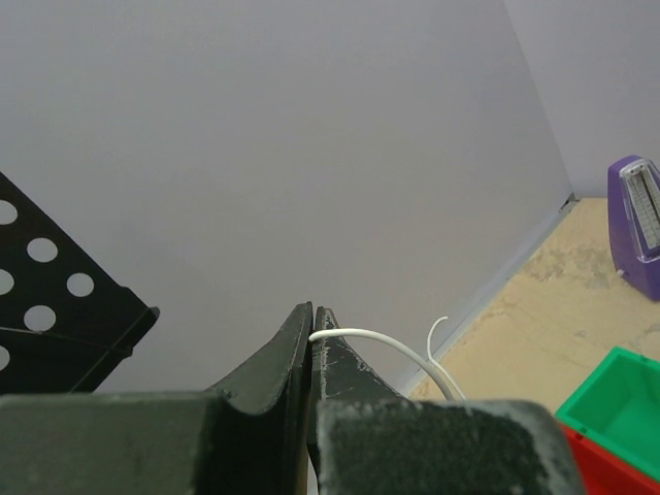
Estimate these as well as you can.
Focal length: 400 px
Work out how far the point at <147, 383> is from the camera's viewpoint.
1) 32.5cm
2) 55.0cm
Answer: 2)
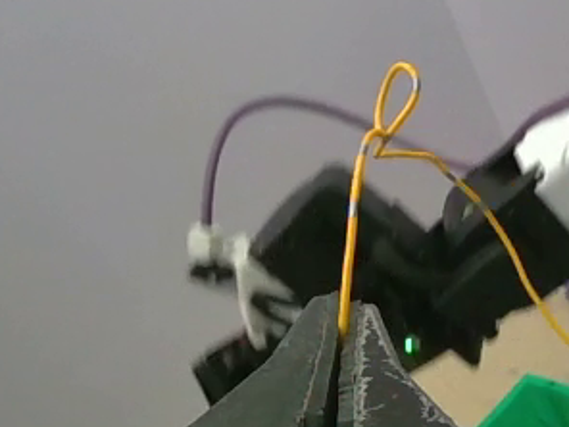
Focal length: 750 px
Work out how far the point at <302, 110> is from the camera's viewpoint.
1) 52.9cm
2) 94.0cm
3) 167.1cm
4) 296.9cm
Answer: 2)
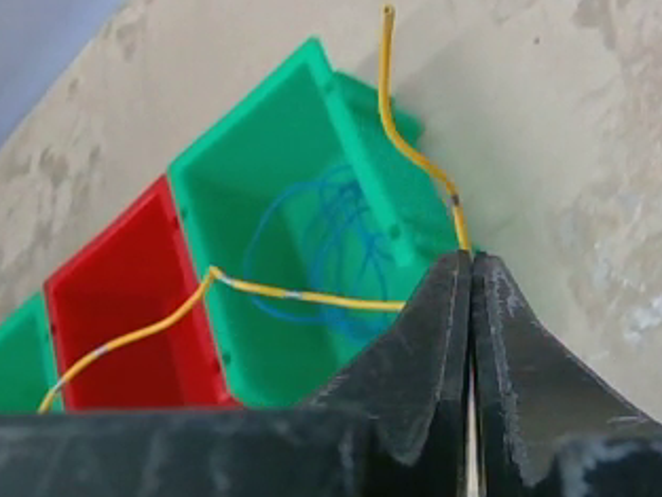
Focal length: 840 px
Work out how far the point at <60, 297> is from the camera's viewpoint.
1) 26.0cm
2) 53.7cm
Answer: 2)
